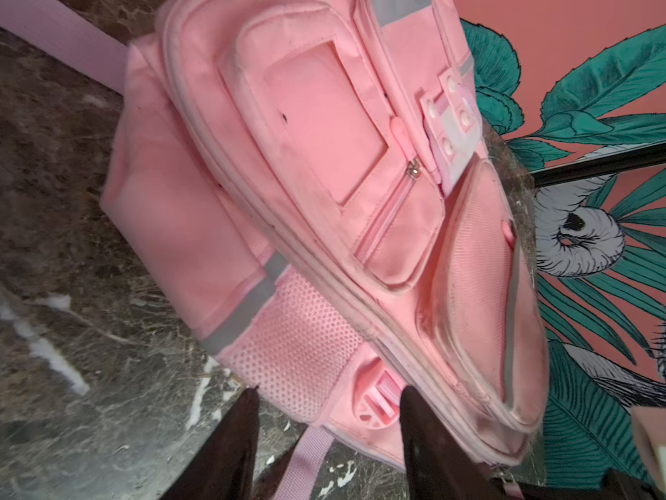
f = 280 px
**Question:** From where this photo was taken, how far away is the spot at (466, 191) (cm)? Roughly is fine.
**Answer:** I'd estimate 23 cm.

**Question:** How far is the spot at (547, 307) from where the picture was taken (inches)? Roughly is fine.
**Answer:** Approximately 26 in.

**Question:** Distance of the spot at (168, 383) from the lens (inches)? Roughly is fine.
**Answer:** 6 in.

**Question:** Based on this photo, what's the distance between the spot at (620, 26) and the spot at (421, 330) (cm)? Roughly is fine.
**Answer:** Roughly 50 cm.

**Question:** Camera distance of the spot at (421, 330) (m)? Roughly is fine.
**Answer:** Around 0.16 m.

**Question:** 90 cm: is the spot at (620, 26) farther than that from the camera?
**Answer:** No

